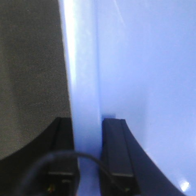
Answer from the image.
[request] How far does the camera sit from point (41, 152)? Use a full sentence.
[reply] The photo places point (41, 152) at a depth of 76 millimetres.
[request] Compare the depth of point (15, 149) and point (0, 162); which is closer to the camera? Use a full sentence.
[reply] The nearer to the camera, of point (15, 149) and point (0, 162), is point (0, 162).
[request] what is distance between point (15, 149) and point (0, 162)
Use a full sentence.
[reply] Point (0, 162) lies at a distance from point (15, 149) of about 242 millimetres.
